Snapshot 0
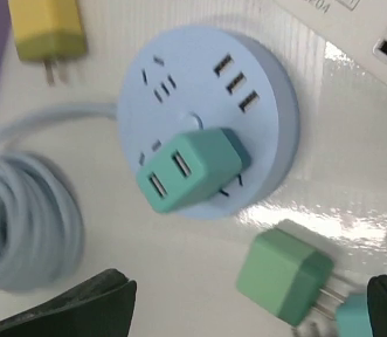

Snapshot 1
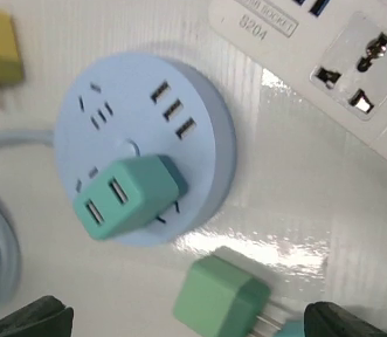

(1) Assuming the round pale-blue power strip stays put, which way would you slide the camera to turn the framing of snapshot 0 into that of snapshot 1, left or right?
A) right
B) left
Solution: A
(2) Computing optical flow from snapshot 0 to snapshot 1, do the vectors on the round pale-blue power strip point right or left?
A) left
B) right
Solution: A
